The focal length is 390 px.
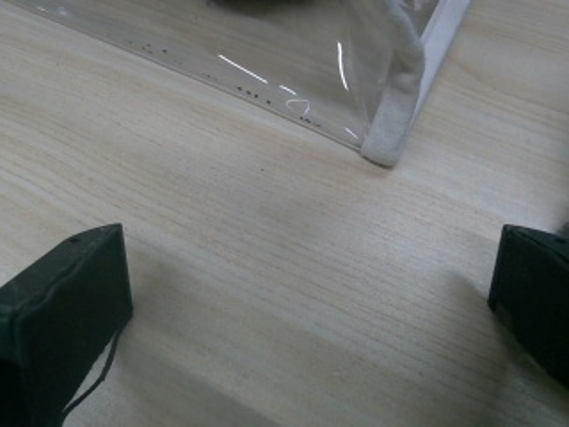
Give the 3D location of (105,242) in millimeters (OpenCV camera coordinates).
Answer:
(-34, 6, 72)

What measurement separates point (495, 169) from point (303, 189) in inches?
2.31

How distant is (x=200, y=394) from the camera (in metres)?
0.087

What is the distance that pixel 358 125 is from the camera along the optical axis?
12.4cm

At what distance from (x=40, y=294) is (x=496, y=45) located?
0.162m

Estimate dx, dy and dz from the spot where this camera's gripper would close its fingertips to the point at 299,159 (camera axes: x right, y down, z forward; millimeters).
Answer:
(-1, -23, 5)

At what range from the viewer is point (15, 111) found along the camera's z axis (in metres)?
0.124

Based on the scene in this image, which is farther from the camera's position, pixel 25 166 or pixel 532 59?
pixel 532 59

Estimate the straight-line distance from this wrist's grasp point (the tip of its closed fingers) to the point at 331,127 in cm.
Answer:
3.7

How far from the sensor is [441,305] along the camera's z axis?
9.8cm

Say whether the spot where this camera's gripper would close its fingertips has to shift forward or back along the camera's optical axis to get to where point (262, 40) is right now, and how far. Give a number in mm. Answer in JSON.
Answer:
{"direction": "forward", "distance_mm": 30}

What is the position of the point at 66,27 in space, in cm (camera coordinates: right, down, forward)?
(-8.3, -7.1, 14.4)

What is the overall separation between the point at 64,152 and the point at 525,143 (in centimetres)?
14.3

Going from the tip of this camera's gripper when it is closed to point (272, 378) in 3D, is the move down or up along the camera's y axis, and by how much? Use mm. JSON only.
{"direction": "down", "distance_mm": 32}

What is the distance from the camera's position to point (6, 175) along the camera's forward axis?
0.113 metres

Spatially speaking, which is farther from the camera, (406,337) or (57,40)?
(57,40)

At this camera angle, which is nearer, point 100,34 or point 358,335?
point 358,335

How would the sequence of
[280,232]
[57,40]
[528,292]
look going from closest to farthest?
[528,292] → [280,232] → [57,40]

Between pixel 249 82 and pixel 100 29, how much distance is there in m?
0.064

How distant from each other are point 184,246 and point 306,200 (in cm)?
3.6

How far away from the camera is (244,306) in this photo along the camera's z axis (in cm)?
9.6

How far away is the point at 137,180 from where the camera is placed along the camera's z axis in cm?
11.3

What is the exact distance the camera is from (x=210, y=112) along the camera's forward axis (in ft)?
0.412

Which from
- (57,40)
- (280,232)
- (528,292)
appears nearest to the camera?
(528,292)

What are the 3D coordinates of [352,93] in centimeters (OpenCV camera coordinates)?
(2.3, -4.0, 13.1)

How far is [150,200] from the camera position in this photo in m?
0.110

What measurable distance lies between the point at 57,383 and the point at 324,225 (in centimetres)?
7.1
